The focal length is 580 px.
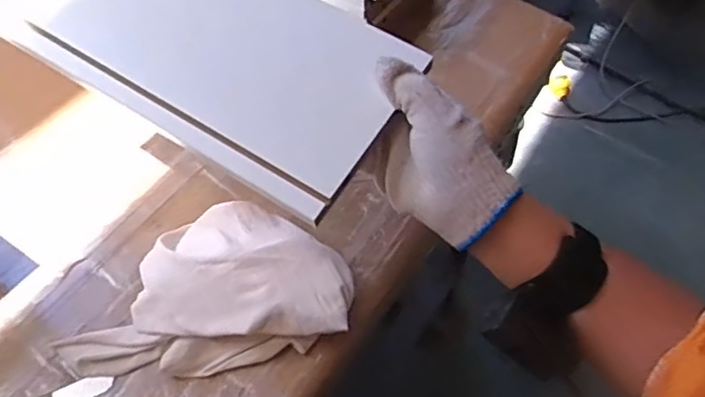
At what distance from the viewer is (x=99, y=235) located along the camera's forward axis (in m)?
0.539

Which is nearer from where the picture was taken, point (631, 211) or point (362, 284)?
point (362, 284)

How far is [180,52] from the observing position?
1.680 ft

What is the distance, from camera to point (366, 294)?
501 millimetres

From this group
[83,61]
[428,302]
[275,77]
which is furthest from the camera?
[428,302]

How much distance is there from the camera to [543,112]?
1760 millimetres

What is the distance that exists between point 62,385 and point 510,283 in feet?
1.146

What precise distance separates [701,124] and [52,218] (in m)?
1.781

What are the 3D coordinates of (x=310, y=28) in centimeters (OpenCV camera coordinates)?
(-3.5, -14.7, 50.4)

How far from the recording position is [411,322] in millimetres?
1352

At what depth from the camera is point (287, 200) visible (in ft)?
1.192

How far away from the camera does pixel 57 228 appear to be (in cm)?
54.1

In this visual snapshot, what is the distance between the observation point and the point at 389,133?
391mm

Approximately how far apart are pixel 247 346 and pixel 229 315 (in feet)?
0.116

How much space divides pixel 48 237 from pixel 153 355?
15.6cm

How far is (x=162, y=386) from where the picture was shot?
1.531 feet

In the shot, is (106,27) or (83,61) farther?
(106,27)

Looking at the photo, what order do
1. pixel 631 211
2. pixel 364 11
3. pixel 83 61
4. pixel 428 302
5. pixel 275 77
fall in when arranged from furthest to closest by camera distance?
pixel 631 211 > pixel 428 302 > pixel 364 11 > pixel 275 77 > pixel 83 61

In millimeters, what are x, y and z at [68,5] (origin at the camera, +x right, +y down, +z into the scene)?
(-216, -147, 457)

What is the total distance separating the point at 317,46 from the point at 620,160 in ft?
4.672

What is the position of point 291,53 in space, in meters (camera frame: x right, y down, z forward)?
(-0.054, -0.130, 0.524)

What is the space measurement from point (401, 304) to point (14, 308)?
3.076 ft

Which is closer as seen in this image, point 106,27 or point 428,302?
point 106,27
